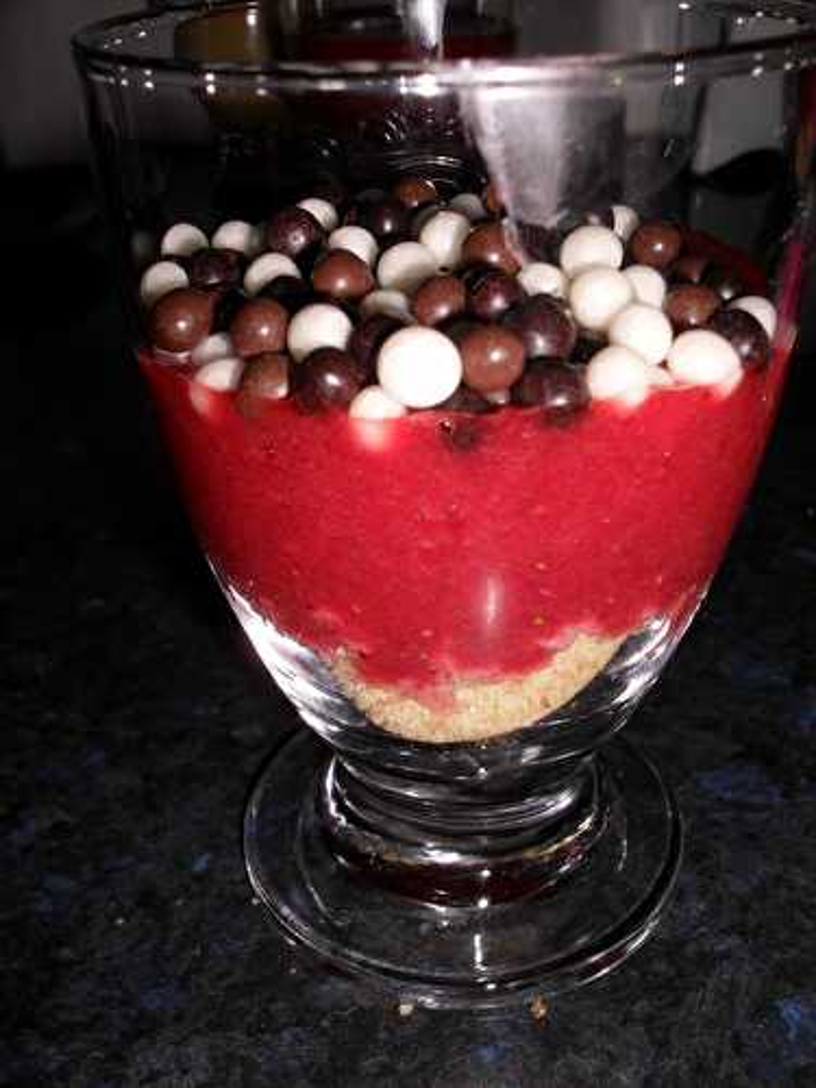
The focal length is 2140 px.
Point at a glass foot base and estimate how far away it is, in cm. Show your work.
Pixel: (484, 925)
Edge pixels: (253, 886), (666, 899)
Apparent size = √((666 − 253)² + (899 − 886)²) = 413 px
Physical size ≈ 5.2 cm
Distance = focal length × physical size / apparent size = 2140 × 5.2 / 413 = 26.9 cm
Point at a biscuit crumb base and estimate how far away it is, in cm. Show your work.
Pixel: (479, 697)
Edge pixels: (366, 714), (610, 660)
Apparent size = √((610 − 366)² + (714 − 660)²) = 250 px
Physical size ≈ 2.9 cm
Distance = focal length × physical size / apparent size = 2140 × 2.9 / 250 = 24.8 cm
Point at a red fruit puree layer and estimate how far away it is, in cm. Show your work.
Pixel: (464, 518)
Edge pixels: (199, 527), (738, 510)
Apparent size = √((738 − 199)² + (527 − 510)²) = 539 px
Physical size ≈ 6.0 cm
Distance = focal length × physical size / apparent size = 2140 × 6.0 / 539 = 23.8 cm
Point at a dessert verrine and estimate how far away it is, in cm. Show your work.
Pixel: (460, 438)
Edge pixels: (155, 394), (751, 473)
Apparent size = √((751 − 155)² + (473 − 394)²) = 601 px
Physical size ≈ 6.6 cm
Distance = focal length × physical size / apparent size = 2140 × 6.6 / 601 = 23.5 cm
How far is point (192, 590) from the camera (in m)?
0.341
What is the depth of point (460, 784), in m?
0.266
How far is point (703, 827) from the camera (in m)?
0.279
